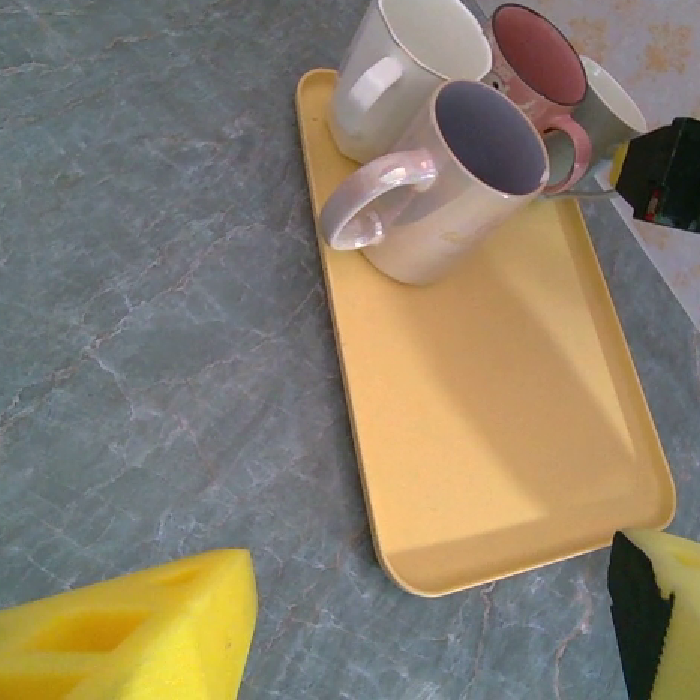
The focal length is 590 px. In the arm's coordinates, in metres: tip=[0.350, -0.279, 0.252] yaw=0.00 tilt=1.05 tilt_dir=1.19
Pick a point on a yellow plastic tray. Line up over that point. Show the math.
Yellow plastic tray: pixel (508, 445)
Going straight down, the gripper lands at: (159, 620)
Error right in the image ≈ 0.207 m
Error up in the image ≈ 0.117 m
Image right, in the arm's axes = (cos(yaw), sin(yaw)) = (cos(0.00), sin(0.00)) = (1.000, 0.000)
Image up, in the arm's axes = (-sin(yaw), cos(yaw)) = (0.000, 1.000)
Move = error right * image right + error up * image up = 0.207 * (1.000, 0.000) + 0.117 * (0.000, 1.000) = (0.207, 0.117) m
Target = tip + move = (0.350, -0.279) + (0.207, 0.117) = (0.557, -0.162) m
Distance to move = sqrt(0.207^2 + 0.117^2) = 0.238 m
Lined up before the move (within 0.02 m)? 0.238 >= 0.02, so no
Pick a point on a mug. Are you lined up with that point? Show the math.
Mug: pixel (468, 191)
Going straight down, the gripper lands at: (159, 620)
Error right in the image ≈ 0.100 m
Error up in the image ≈ 0.216 m
Image right, in the arm's axes = (cos(yaw), sin(yaw)) = (cos(0.00), sin(0.00)) = (1.000, 0.000)
Image up, in the arm's axes = (-sin(yaw), cos(yaw)) = (0.000, 1.000)
Move = error right * image right + error up * image up = 0.100 * (1.000, 0.000) + 0.216 * (0.000, 1.000) = (0.100, 0.216) m
Target = tip + move = (0.350, -0.279) + (0.100, 0.216) = (0.450, -0.063) m
Distance to move = sqrt(0.100^2 + 0.216^2) = 0.238 m
Lined up (within 0.02 m)? 0.238 >= 0.02, so no
